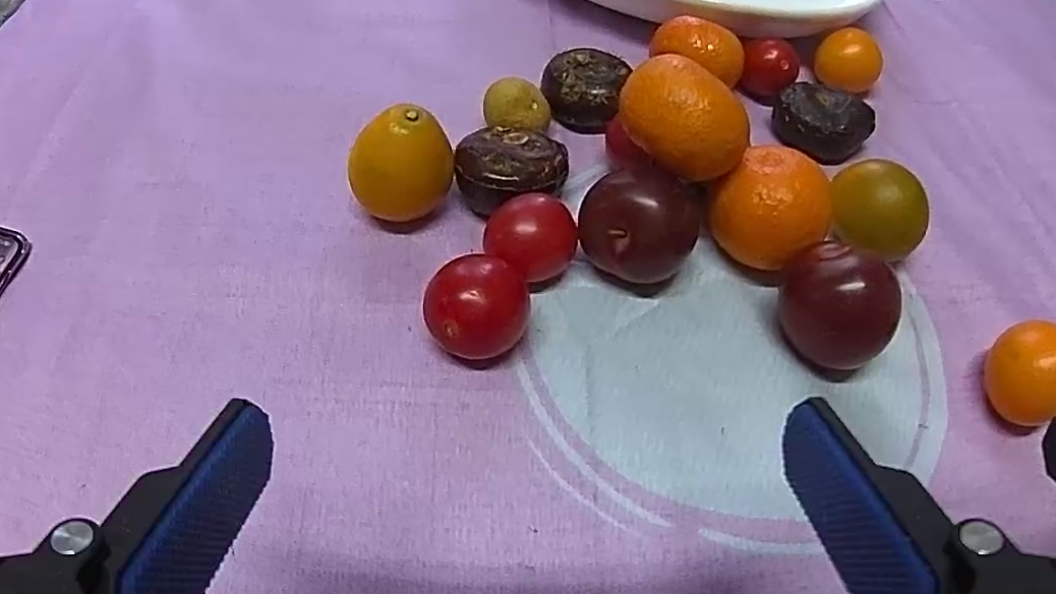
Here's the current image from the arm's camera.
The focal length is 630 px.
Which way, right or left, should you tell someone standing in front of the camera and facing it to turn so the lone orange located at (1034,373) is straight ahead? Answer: left
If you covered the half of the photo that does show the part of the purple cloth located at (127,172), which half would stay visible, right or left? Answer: right
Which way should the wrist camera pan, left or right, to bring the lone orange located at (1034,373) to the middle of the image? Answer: right
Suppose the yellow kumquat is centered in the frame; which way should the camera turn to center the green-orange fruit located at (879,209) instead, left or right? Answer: right
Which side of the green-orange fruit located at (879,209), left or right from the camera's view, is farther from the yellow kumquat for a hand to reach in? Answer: right
